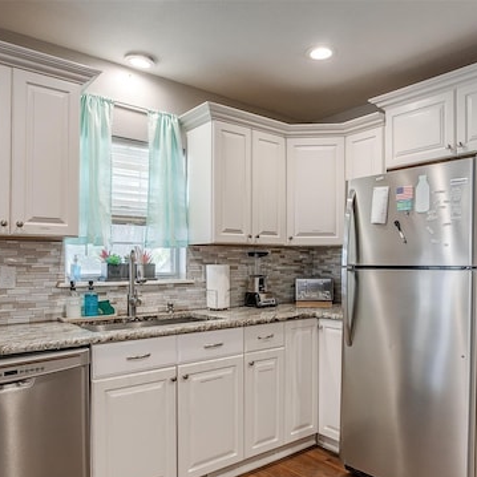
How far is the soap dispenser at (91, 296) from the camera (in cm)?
256.8
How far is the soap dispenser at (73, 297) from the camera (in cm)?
252.0
